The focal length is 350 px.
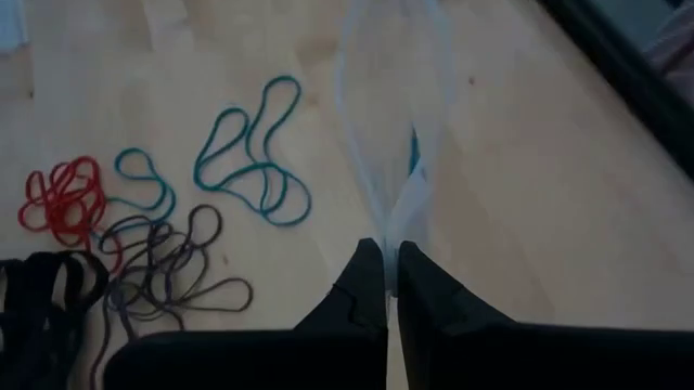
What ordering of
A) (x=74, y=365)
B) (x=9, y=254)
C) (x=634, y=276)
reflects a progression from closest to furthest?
(x=634, y=276) < (x=74, y=365) < (x=9, y=254)

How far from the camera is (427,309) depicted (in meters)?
0.064

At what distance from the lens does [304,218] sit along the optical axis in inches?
10.62

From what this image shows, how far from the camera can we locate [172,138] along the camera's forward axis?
0.312 m

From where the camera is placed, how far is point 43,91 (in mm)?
353

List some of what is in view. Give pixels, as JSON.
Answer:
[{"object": "blue band", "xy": [413, 152]}]

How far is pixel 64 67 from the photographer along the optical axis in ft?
1.183

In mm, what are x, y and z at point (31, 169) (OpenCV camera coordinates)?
(-294, -25, 322)

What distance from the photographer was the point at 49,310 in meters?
0.259

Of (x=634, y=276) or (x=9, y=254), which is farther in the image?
(x=9, y=254)

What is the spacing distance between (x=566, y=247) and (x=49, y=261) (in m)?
0.382

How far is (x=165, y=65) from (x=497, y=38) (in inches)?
12.21

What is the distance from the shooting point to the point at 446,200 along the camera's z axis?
0.851 feet

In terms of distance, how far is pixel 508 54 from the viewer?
11.54 inches

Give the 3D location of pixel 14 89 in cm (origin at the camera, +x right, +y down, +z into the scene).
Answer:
(-34.6, -11.0, 36.0)

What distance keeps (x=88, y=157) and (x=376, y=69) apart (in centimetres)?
27.1

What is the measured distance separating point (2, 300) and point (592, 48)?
50.8 cm

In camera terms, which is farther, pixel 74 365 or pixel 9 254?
pixel 9 254
